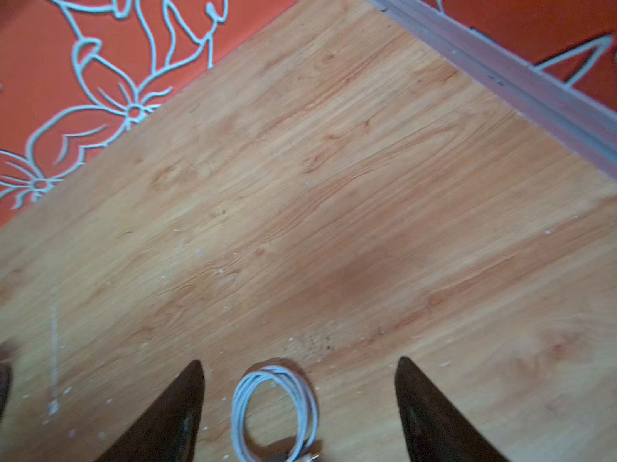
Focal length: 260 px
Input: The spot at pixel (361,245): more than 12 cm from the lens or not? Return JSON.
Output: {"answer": true}
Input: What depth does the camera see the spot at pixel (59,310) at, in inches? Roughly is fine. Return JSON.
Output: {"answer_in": 13}
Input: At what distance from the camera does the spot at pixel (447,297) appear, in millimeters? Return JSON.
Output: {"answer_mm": 195}
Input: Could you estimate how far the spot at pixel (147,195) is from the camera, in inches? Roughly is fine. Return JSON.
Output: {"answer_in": 14}
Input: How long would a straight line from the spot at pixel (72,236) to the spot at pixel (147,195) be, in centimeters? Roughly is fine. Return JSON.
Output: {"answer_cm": 15}
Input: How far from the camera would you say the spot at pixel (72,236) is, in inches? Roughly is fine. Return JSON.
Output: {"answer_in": 15}
